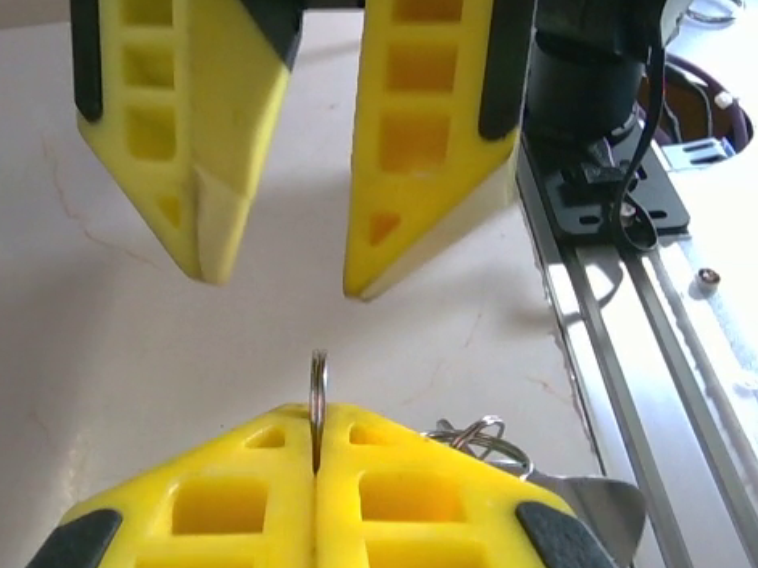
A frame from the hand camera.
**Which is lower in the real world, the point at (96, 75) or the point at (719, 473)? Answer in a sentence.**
The point at (719, 473) is lower.

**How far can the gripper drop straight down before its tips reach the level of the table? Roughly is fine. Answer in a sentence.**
The tips are 19 cm up.

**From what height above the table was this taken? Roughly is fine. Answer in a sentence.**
The camera is at 28 cm.

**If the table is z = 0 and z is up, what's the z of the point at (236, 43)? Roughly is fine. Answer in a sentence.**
It's 21 cm up.

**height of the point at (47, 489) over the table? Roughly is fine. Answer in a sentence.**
It's 0 cm up.

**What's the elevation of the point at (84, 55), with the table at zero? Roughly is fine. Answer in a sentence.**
Its height is 22 cm.

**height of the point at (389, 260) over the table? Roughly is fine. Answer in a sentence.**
It's 19 cm up.

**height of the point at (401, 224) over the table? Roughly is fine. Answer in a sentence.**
Its height is 20 cm.

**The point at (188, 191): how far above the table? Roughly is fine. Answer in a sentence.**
It's 20 cm up.

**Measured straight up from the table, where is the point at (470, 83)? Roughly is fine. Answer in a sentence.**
Its height is 22 cm.

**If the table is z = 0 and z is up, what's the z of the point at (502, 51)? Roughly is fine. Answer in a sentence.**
Its height is 22 cm.

